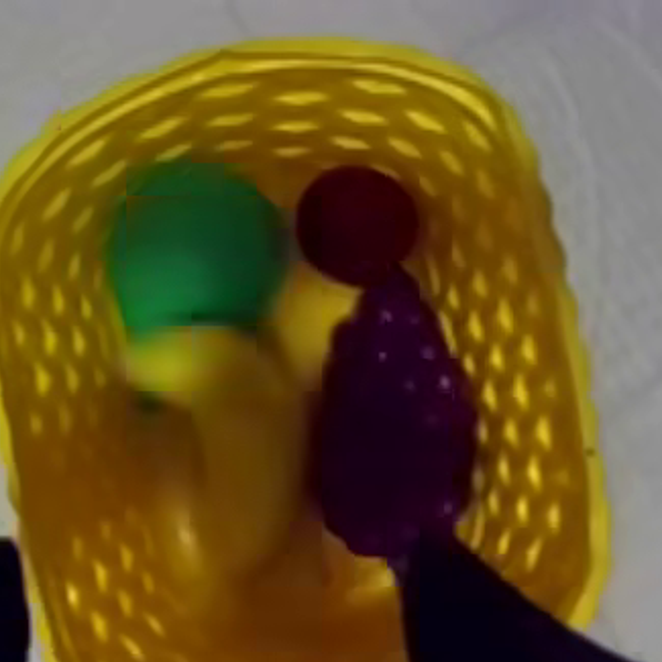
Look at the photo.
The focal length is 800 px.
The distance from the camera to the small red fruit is 0.297 m.
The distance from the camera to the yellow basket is 0.240 m.
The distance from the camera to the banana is 0.285 m.
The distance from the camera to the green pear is 0.274 m.
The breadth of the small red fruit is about 0.047 m.
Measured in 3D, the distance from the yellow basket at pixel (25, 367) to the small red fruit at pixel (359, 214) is 0.139 m.
